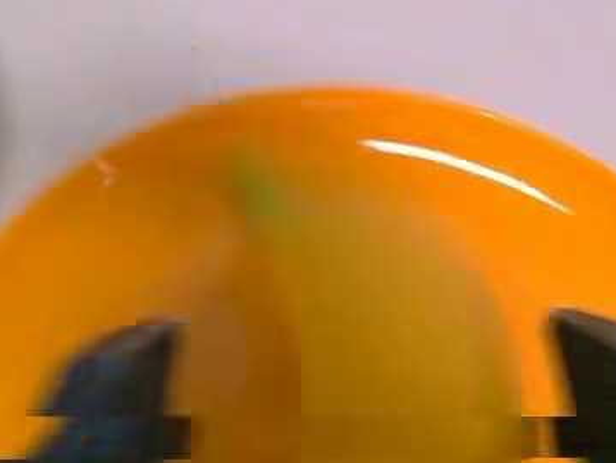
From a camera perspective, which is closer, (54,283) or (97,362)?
(97,362)

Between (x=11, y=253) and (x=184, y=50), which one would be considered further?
(x=184, y=50)

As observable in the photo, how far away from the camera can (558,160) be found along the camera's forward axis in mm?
186

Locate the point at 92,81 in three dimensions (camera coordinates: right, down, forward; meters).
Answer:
(-0.060, -0.042, 0.192)

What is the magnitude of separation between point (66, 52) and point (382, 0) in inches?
4.16

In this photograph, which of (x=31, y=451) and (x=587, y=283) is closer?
(x=31, y=451)

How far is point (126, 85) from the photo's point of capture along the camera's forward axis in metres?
0.194

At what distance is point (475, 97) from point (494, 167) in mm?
39

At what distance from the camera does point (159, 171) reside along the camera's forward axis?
16.7 cm

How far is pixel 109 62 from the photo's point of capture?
0.647 feet

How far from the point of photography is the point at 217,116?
0.569 feet

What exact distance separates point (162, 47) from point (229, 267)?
0.275 feet

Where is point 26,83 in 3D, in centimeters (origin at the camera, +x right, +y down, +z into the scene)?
(-7.7, -4.0, 18.7)

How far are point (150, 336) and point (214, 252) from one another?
2.54 inches

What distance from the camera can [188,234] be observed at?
0.162m

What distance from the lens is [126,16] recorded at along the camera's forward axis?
0.686 feet

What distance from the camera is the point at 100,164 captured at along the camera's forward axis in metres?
0.163

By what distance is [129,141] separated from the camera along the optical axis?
0.544 ft

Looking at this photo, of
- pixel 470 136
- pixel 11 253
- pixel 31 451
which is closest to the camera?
pixel 31 451

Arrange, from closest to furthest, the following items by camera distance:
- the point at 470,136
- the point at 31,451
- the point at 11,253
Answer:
the point at 31,451 → the point at 11,253 → the point at 470,136

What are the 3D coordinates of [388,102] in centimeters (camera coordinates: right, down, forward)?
(2.1, -3.4, 18.5)

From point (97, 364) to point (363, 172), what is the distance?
112mm

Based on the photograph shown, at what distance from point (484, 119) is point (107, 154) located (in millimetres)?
99
